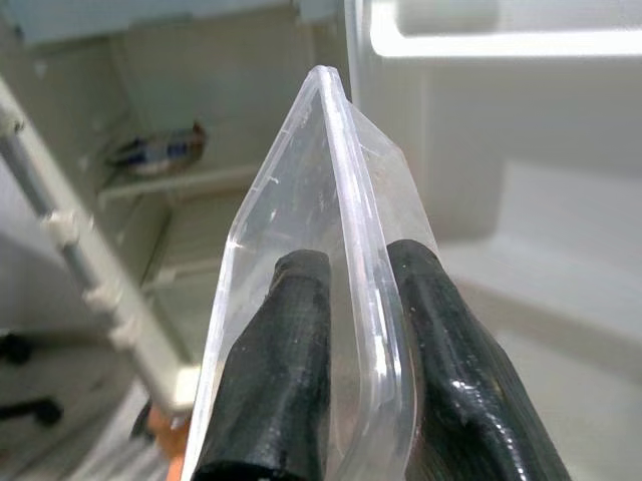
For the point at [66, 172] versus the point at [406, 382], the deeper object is the point at [66, 172].
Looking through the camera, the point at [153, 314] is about 707 millimetres away.
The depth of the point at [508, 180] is 367 millimetres.
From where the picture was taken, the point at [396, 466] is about 65 millimetres away.
